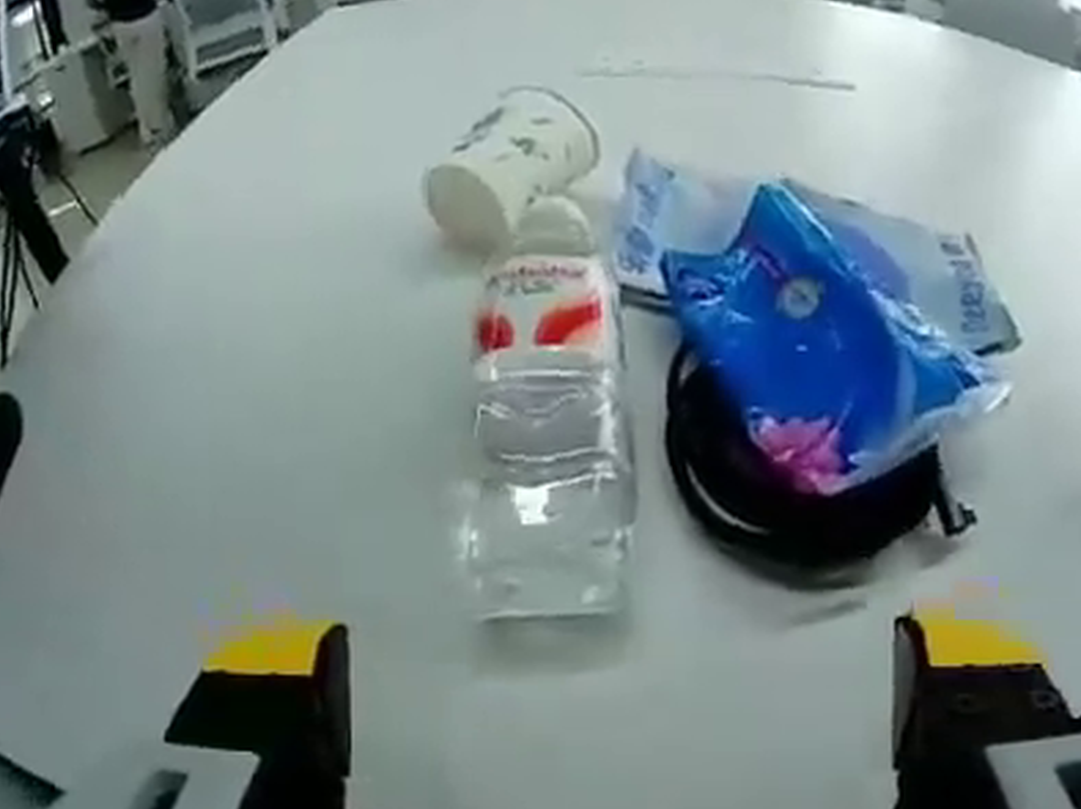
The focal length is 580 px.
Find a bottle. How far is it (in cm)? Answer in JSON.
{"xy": [552, 489], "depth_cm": 17.0}
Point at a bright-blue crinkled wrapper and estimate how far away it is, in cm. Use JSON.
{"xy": [838, 371], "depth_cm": 20.0}
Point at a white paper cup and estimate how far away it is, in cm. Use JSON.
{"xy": [528, 146], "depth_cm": 27.7}
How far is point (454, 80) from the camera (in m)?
0.492
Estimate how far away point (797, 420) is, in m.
0.191
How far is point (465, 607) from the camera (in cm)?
17.3
